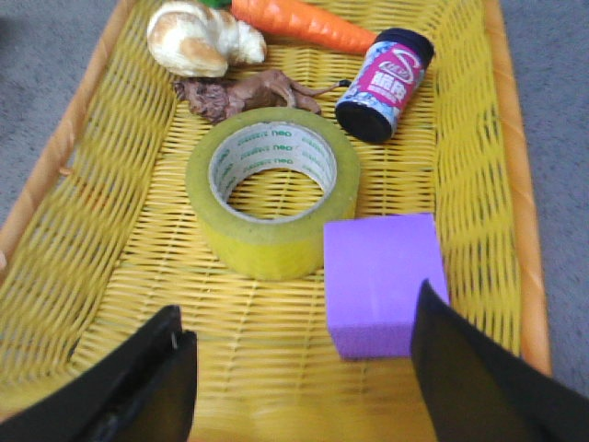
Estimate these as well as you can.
<question>In a re-render with exponential distance fog, which would show stronger contrast, the tape or the purple block at 384,282?</question>
<answer>The purple block.</answer>
<question>If the image were rotated 90 degrees counterclockwise, would the purple block at 384,282 be below or above the tape?</question>
<answer>Above.</answer>
<question>If the purple block at 384,282 is ranked as more distant from the camera than the carrot, is that ranking correct or wrong?</question>
<answer>Wrong.</answer>
<question>After a horizontal flip of the picture, would the tape sit further to the right or left than the purple block at 384,282?</question>
<answer>Right.</answer>
